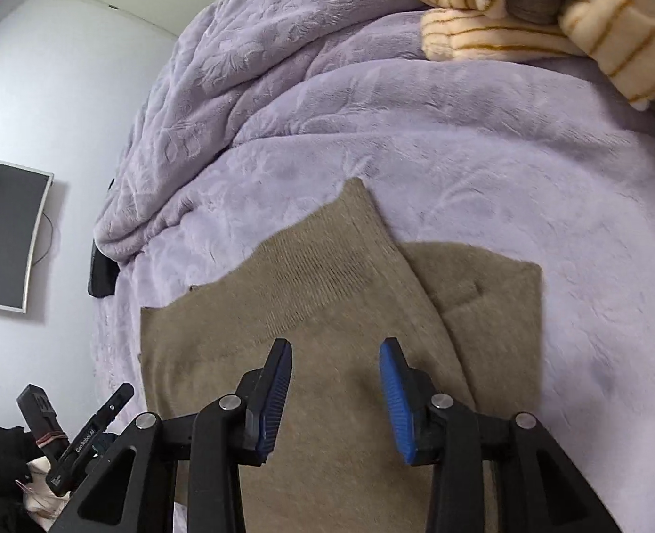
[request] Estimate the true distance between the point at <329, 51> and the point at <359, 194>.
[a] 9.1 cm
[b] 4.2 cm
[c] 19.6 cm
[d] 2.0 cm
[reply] c
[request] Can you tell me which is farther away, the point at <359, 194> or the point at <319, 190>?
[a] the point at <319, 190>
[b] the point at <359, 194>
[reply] a
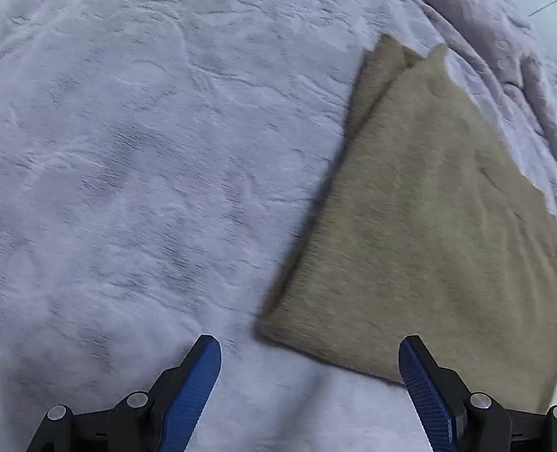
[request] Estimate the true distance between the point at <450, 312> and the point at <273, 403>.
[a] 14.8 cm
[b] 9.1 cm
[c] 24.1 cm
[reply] a
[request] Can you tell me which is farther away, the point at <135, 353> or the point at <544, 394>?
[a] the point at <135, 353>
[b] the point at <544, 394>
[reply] b
